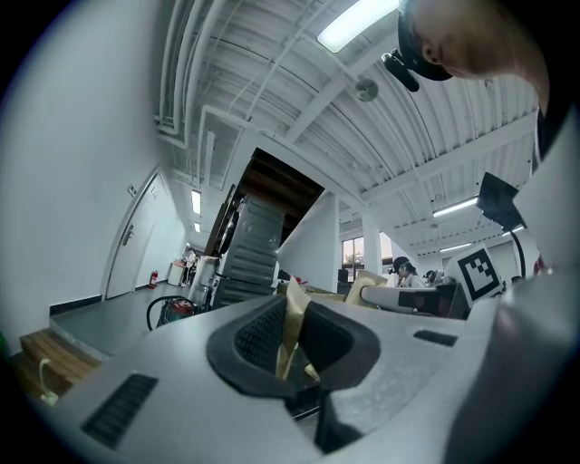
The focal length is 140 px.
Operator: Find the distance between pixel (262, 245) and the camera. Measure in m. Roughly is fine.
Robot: 1.3m
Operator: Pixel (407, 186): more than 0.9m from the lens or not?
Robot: Yes
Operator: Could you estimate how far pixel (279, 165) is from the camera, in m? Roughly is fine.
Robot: 1.9m
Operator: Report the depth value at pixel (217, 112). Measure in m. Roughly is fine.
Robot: 1.0m
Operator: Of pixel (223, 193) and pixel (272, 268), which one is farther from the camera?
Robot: Pixel (223, 193)
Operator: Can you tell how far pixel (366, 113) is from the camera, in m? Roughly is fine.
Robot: 1.1m
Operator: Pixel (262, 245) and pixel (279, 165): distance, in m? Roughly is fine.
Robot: 1.3m
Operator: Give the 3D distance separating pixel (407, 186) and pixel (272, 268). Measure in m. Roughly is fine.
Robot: 2.3m
